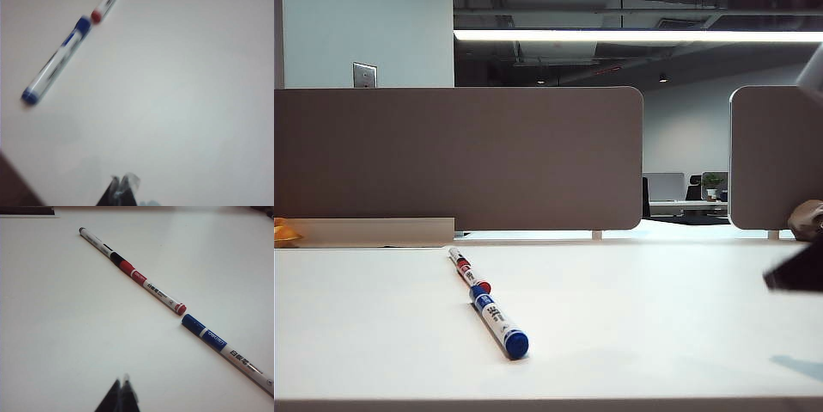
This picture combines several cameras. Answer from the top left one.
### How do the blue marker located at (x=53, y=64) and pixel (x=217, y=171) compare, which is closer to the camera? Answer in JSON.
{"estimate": "pixel (x=217, y=171)"}

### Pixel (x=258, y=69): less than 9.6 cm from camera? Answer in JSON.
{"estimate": false}

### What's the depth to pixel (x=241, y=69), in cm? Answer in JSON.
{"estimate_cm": 20.4}

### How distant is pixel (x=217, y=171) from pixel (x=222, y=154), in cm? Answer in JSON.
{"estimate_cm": 1.5}

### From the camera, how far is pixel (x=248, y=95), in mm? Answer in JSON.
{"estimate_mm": 185}

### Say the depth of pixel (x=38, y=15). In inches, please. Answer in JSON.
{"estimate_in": 12.9}

